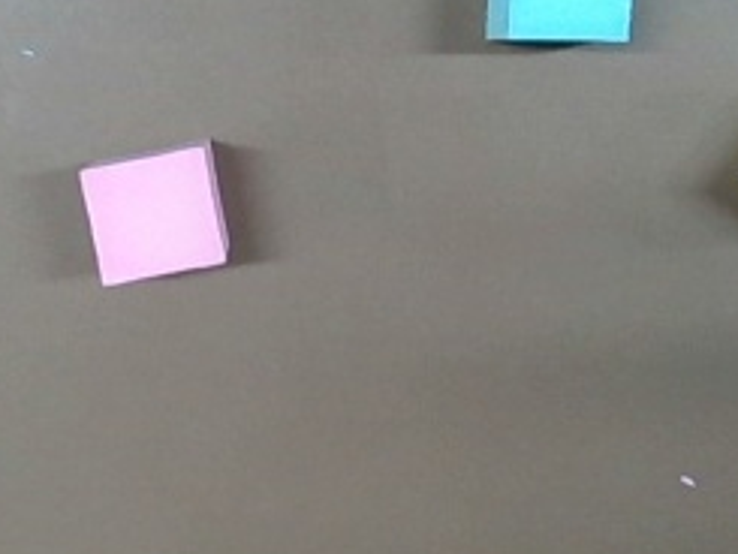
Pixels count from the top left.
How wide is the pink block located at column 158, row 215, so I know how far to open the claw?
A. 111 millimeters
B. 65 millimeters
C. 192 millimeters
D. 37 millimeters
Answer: B
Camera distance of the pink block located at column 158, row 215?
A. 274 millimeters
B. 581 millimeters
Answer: B
